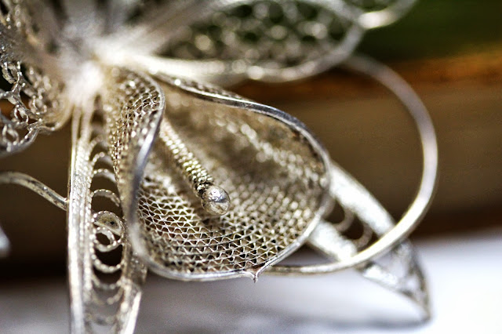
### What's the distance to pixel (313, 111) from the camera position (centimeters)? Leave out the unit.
5.4

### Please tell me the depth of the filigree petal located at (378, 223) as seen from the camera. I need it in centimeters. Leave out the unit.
4.8

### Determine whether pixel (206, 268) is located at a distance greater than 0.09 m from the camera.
nope

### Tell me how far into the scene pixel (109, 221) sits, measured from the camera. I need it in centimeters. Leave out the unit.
3.9

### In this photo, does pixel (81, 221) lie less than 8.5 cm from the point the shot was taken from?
yep

